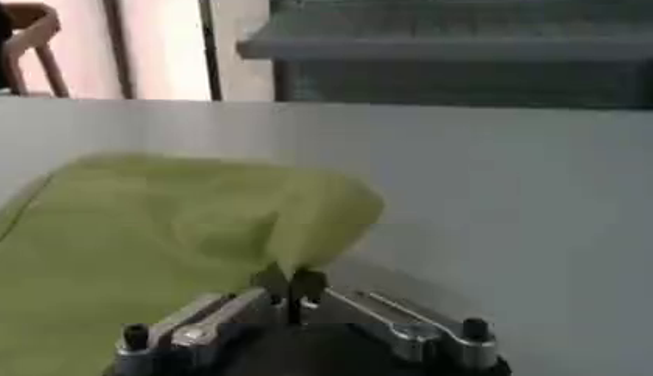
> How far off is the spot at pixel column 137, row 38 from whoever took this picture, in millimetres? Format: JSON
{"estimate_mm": 1786}
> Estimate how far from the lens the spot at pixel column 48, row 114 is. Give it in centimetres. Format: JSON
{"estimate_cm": 54}
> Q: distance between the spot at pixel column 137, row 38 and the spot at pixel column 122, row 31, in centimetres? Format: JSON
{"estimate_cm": 6}
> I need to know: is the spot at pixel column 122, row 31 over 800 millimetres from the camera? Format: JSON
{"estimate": true}
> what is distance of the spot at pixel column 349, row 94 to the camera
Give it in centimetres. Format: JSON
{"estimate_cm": 145}
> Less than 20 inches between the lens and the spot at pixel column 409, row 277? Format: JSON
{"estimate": true}
